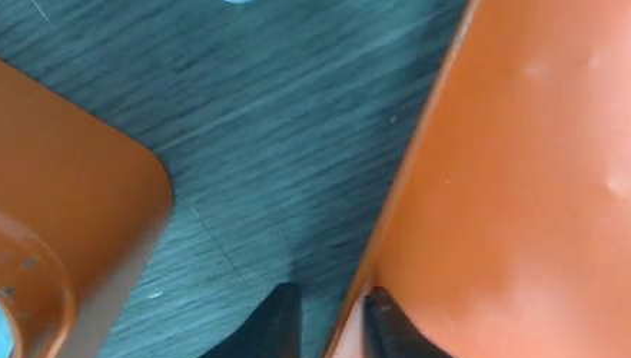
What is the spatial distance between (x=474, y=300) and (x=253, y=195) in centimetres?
5.8

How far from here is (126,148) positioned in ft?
0.46

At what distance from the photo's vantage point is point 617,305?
141mm

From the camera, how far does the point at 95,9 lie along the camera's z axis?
13.7 cm

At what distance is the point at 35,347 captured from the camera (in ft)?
0.33

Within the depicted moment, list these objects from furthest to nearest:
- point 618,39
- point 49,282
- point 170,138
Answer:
point 170,138 > point 618,39 > point 49,282

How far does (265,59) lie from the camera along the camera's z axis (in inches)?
5.33

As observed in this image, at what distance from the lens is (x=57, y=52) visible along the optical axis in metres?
0.14

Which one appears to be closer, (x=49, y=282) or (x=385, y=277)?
(x=49, y=282)

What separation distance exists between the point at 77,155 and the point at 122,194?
0.039ft

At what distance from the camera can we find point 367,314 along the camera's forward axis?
130mm

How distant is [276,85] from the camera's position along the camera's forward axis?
0.449 feet

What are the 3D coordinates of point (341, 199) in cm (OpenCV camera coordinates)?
(0.6, 0.5, 14.3)

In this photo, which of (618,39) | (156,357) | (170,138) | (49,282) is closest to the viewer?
(49,282)

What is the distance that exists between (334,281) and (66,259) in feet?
0.22

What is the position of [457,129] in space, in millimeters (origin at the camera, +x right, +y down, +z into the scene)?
(31, -11, 134)

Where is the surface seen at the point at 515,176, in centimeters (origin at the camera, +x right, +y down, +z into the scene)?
(4.4, 0.0, 13.5)

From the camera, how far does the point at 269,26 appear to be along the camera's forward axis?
13.3 centimetres

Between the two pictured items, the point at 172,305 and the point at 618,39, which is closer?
the point at 618,39

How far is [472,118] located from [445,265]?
3.6cm

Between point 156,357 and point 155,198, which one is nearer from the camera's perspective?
point 155,198

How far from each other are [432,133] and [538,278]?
43mm

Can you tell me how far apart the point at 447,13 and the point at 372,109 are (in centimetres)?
2.5
